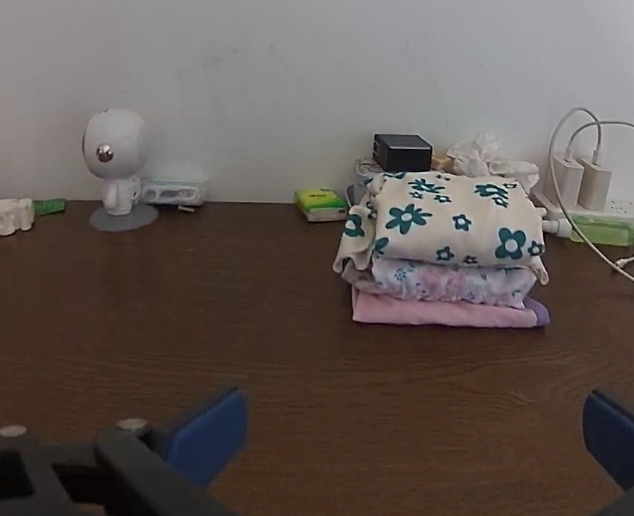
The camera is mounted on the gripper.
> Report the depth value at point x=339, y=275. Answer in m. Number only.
0.527
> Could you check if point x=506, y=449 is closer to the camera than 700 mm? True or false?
True.
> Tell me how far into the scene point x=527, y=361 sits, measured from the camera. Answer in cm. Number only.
40.4
